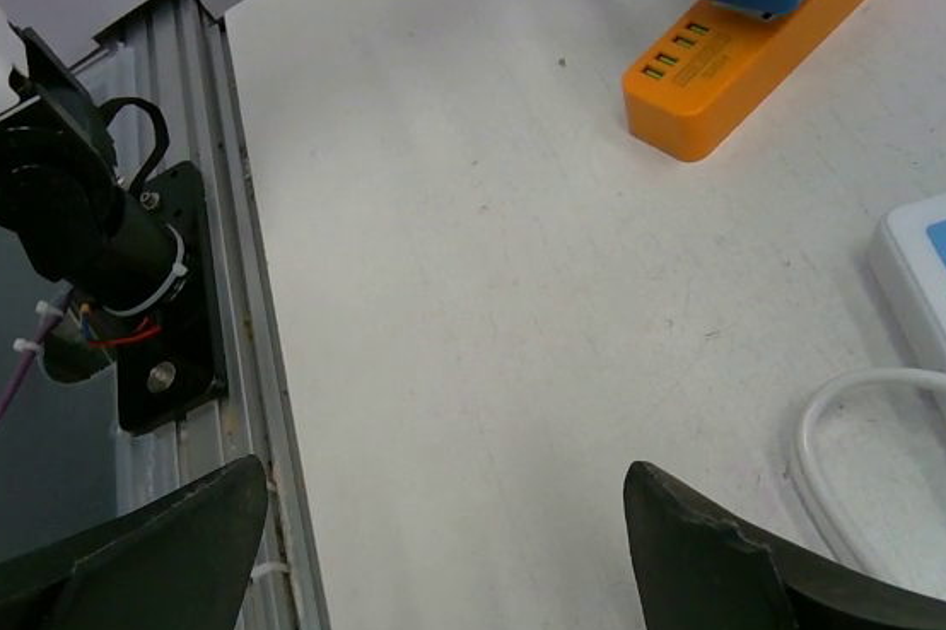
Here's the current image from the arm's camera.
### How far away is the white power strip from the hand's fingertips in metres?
0.207m

